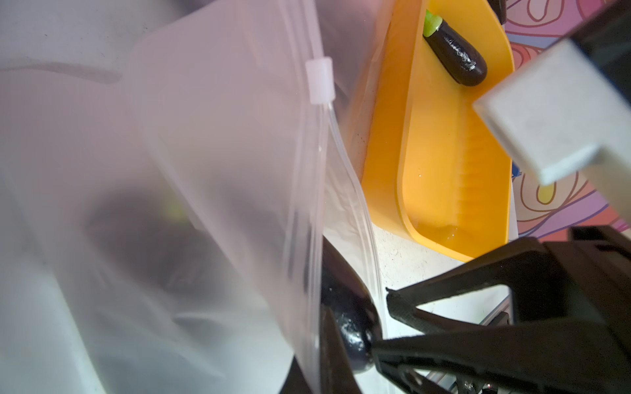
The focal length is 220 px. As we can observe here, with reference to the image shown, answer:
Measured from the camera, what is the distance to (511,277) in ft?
0.369

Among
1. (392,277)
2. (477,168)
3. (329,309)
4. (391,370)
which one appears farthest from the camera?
(477,168)

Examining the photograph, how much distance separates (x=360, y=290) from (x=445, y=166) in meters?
0.320

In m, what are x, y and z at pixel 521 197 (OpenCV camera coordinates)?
(0.525, 0.011, 0.564)

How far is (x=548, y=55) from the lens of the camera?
6.1cm

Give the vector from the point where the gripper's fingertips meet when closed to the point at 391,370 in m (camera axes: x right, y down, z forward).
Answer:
(0.038, 0.034, 0.017)

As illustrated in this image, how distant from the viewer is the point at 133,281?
0.143 m

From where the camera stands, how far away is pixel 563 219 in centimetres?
50.7

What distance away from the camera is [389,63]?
27.3cm

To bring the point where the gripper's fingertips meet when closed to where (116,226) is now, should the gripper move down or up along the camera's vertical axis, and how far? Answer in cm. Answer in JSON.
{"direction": "up", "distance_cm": 3.0}

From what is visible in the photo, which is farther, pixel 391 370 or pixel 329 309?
pixel 391 370

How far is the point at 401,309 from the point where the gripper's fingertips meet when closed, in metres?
0.072

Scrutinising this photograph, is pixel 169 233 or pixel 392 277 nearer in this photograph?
pixel 169 233

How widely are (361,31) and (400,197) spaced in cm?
20.5

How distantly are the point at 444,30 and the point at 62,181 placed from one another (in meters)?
0.466

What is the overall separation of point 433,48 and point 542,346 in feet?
1.347

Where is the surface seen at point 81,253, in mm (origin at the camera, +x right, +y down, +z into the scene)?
(-143, 35, 133)

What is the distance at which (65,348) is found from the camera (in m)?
0.129

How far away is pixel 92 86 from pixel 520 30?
2.625ft

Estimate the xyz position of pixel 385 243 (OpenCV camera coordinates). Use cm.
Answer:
(8.8, 6.0, 28.2)

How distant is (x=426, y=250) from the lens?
0.327m

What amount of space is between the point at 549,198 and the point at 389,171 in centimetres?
56.6

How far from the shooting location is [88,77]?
13.9 cm

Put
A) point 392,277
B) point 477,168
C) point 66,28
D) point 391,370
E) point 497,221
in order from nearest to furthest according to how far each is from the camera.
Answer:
point 391,370 < point 66,28 < point 392,277 < point 497,221 < point 477,168

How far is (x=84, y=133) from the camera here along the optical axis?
0.137 metres

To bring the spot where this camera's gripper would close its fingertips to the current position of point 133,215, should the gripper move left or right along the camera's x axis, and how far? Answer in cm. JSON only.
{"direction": "left", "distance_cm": 12.1}

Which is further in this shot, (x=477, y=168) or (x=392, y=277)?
(x=477, y=168)
